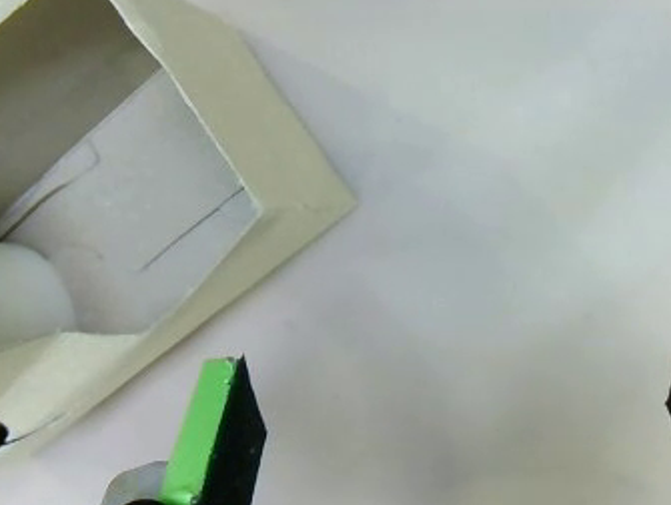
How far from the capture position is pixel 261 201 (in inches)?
6.37

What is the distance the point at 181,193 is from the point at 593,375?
0.523 feet

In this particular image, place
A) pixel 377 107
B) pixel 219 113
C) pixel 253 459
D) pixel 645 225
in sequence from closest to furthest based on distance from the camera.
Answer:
1. pixel 253 459
2. pixel 219 113
3. pixel 645 225
4. pixel 377 107

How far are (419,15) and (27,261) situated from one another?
0.176 m

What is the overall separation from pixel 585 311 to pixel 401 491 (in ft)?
0.296

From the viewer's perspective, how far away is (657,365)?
223 mm

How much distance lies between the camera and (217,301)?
0.233 m

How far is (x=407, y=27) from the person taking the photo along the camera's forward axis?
0.240 meters

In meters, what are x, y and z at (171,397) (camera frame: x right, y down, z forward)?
(-0.063, 0.056, 0.269)

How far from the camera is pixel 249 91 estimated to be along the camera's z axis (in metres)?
0.213

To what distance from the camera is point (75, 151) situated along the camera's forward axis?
27.6 cm

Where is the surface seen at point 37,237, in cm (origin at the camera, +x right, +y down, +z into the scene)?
(-12.3, -0.4, 28.3)

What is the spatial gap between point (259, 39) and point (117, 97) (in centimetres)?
5.9

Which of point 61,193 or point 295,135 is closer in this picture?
point 295,135

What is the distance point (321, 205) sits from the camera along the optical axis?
210 millimetres

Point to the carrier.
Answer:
(285, 173)

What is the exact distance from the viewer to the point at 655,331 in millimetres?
223

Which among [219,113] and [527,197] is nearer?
[219,113]
